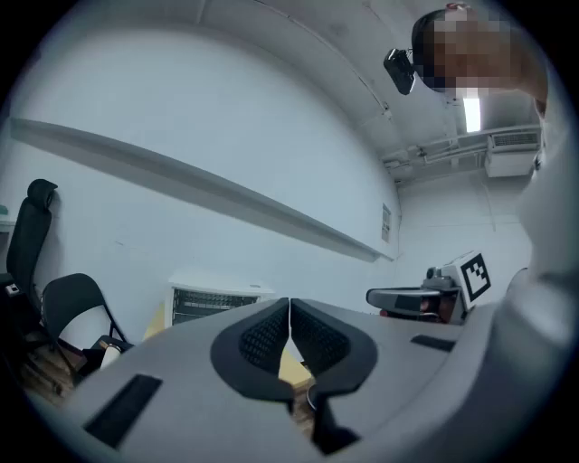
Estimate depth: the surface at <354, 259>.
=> It's roughly 166.1 cm from the lens.
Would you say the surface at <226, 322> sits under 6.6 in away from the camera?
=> Yes.
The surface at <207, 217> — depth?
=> I'd estimate 76.5 cm.
